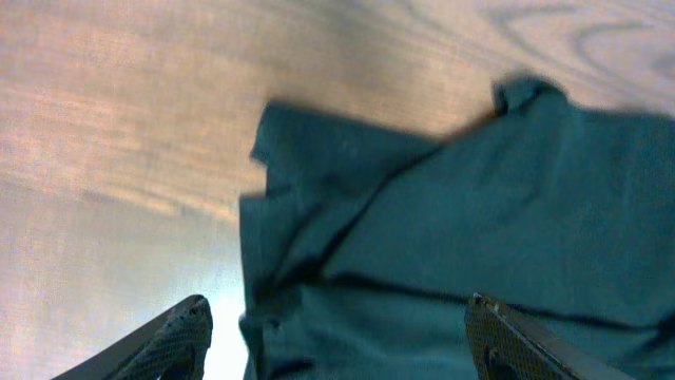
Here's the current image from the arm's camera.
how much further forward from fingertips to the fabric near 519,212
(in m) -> 0.210
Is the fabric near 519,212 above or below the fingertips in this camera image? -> above
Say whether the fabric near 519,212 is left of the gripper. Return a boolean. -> false
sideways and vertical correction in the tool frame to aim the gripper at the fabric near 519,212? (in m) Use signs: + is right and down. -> [0.170, 0.089]
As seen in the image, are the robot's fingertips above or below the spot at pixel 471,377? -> above
